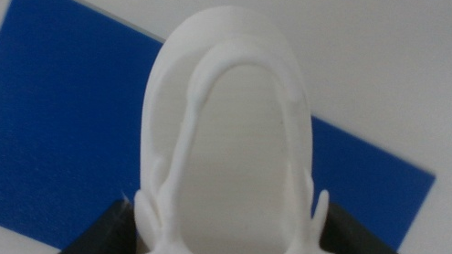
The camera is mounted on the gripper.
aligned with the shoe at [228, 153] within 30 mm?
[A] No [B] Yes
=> B
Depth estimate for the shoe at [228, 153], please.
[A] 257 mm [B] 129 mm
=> B
